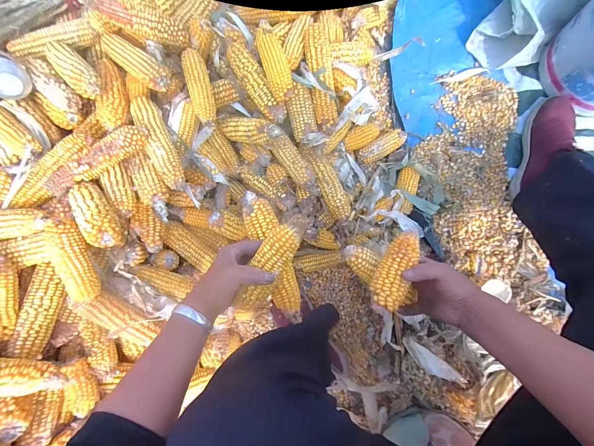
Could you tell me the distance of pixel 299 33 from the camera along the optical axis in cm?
54.4

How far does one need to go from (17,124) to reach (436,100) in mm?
872

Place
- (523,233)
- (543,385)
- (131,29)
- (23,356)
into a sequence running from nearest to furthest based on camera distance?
1. (543,385)
2. (23,356)
3. (131,29)
4. (523,233)

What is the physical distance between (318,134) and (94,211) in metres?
0.41

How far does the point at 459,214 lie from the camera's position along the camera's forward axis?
2.130 feet

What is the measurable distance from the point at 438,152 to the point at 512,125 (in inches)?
6.96

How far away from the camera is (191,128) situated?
0.54 m

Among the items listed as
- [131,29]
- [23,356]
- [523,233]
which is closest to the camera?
[23,356]

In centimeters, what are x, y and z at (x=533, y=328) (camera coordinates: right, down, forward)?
(26.5, 11.8, 30.4)

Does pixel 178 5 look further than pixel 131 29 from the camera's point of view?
Yes

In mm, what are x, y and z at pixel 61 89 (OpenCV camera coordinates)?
(-389, -220, 448)

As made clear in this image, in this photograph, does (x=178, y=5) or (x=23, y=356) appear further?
(x=178, y=5)

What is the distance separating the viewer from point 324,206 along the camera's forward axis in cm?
59.4

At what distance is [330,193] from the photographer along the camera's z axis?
0.57 metres

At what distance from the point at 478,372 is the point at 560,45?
70.8 cm

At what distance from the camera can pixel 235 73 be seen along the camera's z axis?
53.1cm

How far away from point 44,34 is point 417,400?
1.07 metres

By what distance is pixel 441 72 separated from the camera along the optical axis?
27.06 inches

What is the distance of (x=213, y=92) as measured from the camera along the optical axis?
0.55m

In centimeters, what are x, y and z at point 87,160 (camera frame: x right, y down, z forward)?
(-33.6, -10.1, 43.5)

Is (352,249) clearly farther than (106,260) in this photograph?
No

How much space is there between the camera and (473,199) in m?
0.65

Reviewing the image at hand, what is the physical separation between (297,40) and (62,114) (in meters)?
0.45
